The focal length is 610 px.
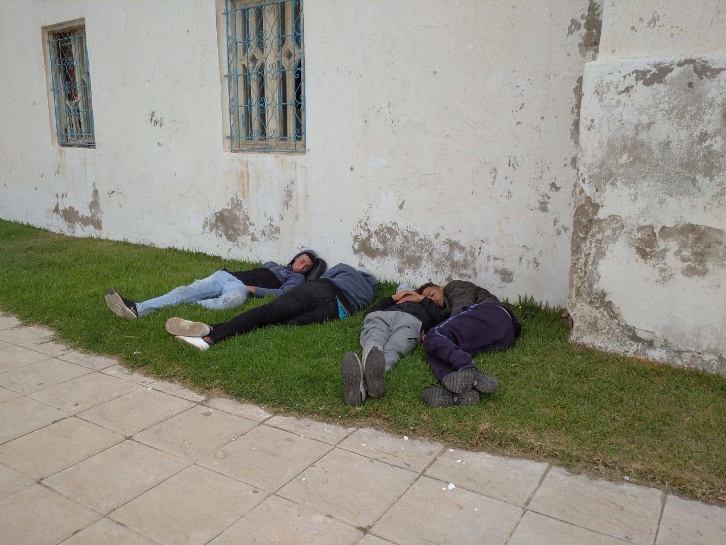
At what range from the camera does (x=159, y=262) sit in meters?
6.62

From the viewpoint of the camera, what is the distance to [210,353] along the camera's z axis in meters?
4.12

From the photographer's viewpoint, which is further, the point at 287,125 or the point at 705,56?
the point at 287,125

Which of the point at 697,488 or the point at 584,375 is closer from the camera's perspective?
the point at 697,488

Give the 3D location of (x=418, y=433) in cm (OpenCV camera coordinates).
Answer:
(29, 85, 321)

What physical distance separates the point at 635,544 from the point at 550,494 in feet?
1.32

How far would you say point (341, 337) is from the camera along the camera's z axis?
4.43m

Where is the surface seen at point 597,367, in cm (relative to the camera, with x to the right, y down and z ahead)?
(149, 60, 387)

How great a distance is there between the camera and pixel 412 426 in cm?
324

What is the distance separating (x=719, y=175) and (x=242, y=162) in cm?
452

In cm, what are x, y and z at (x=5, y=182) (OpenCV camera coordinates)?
(-562, -142, 955)

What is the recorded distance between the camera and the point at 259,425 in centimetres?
333

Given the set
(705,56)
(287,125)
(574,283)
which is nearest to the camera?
(705,56)

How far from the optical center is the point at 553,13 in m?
4.39

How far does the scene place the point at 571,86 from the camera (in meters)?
4.41

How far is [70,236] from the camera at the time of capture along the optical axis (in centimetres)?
866

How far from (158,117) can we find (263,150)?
1638 mm

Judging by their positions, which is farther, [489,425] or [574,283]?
[574,283]

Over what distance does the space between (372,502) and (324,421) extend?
0.78 m

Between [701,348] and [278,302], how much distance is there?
290 cm

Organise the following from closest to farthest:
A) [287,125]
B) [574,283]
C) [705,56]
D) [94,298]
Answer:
[705,56]
[574,283]
[94,298]
[287,125]

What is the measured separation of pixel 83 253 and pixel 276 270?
290cm

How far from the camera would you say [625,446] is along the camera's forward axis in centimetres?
299
